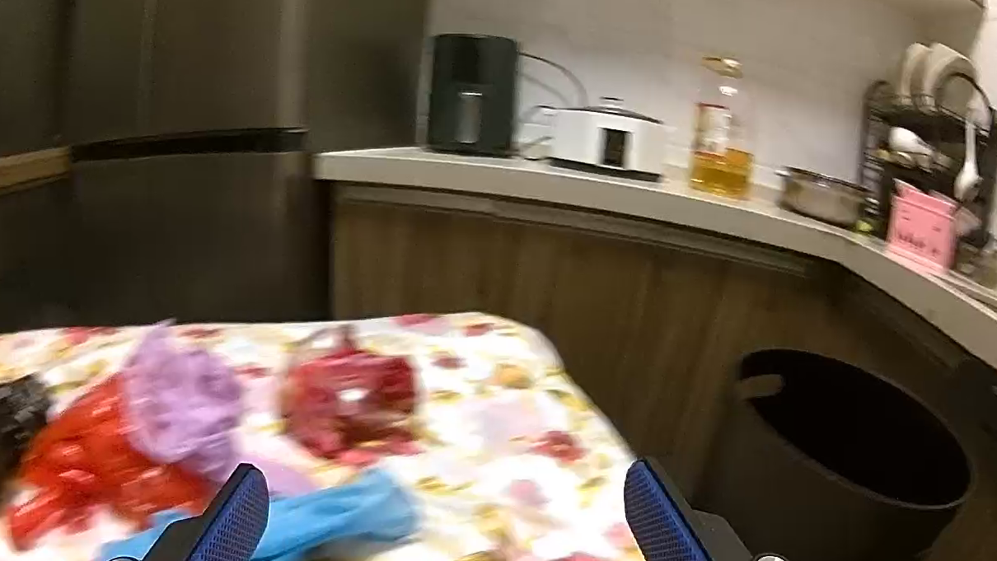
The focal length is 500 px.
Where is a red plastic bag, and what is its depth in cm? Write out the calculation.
Position in the image: (345, 400)
Edge pixels: (280, 393), (416, 393)
Size in pixels = 416 - 280 = 136 px
Actual size ≈ 9.3 cm
Distance from the camera = focal length · actual size / size in pixels = 500 · 9.3 / 136 = 34.2 cm
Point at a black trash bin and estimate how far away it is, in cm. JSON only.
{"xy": [784, 464], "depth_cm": 23.8}
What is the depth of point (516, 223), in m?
0.867
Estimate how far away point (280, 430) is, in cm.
33.8
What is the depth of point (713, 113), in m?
0.967
